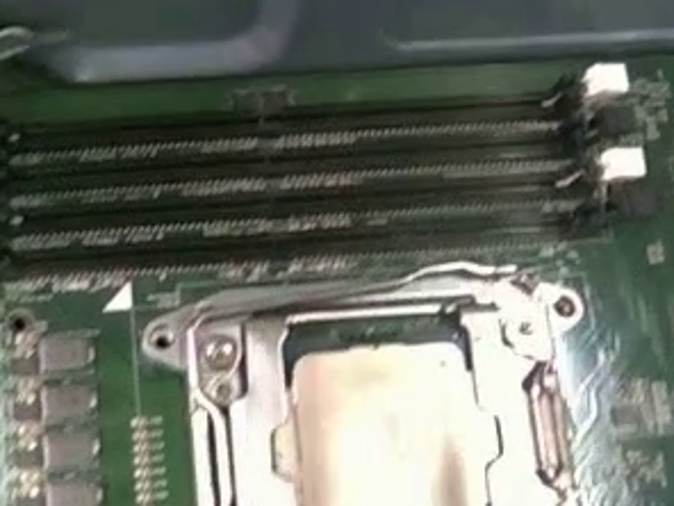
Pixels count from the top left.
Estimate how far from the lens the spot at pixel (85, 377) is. 19.9 centimetres
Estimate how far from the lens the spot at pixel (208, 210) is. 21.1 centimetres
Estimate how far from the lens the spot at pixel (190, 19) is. 20.1 centimetres
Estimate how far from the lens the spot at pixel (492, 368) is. 20.8 centimetres
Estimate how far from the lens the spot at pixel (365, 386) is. 20.2 centimetres
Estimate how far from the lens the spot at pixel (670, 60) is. 24.2 centimetres
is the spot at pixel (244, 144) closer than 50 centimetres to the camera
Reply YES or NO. YES
